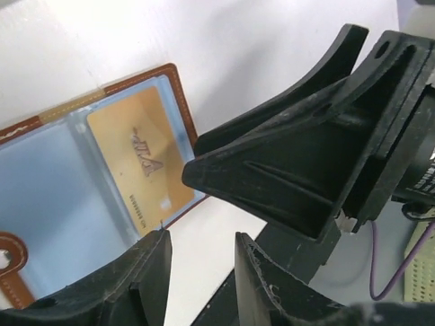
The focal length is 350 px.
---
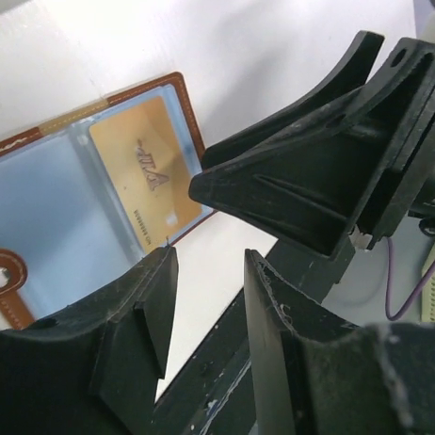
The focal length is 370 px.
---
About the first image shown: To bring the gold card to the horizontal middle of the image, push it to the right.
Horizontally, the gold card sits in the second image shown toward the left.
